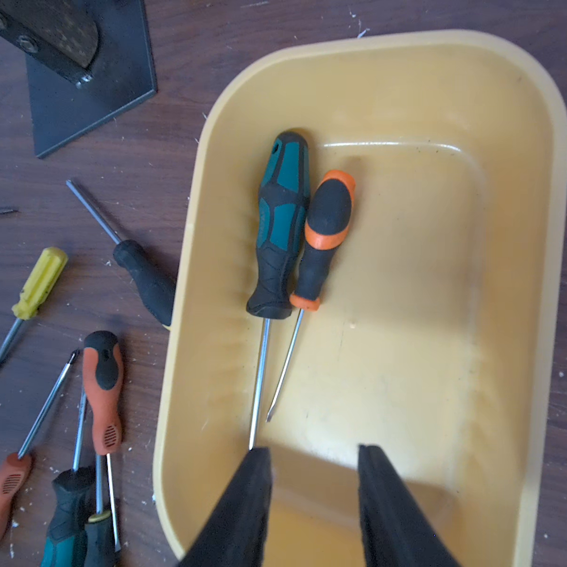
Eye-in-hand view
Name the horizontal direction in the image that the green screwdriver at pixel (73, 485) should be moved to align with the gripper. right
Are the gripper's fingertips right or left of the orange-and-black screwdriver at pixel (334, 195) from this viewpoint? left
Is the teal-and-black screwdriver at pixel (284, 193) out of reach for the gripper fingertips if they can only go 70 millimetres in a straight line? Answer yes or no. yes
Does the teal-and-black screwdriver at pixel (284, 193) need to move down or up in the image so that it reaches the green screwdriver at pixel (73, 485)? down
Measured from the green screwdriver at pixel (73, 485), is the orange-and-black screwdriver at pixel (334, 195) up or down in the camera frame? up
